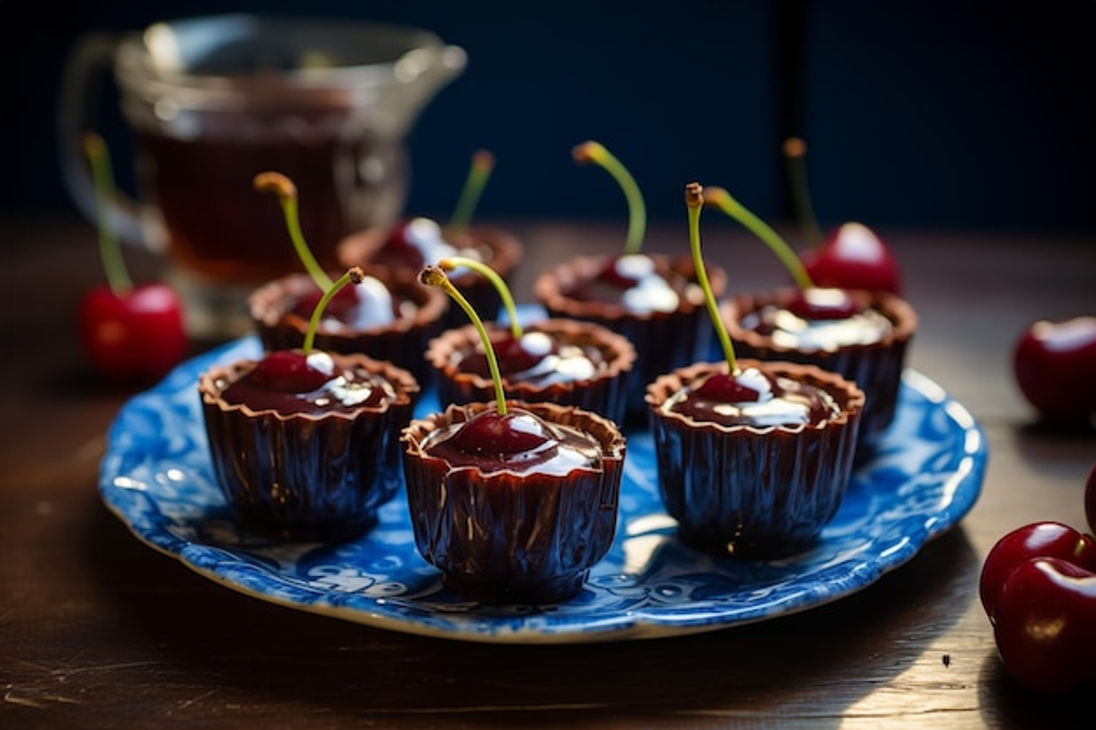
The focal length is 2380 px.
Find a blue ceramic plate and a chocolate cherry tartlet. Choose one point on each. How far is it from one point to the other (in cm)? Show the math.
Blue ceramic plate: pixel (618, 583), depth ≈ 60.3 cm
Chocolate cherry tartlet: pixel (751, 442), depth ≈ 60.3 cm
Offset in the image plane ≈ 4.9 cm
Depth offset = 60.3 − 60.3 = 0.0 cm
Distance = √(offset in the image plane² + depth offset²) = √(4.9² + 0.0²) = 4.9 cm
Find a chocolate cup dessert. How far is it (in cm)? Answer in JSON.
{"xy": [513, 513], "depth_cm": 57.0}
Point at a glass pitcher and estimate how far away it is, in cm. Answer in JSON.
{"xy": [251, 130], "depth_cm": 80.1}
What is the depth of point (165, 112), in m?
0.810
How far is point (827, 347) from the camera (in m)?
0.682
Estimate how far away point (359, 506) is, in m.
0.625
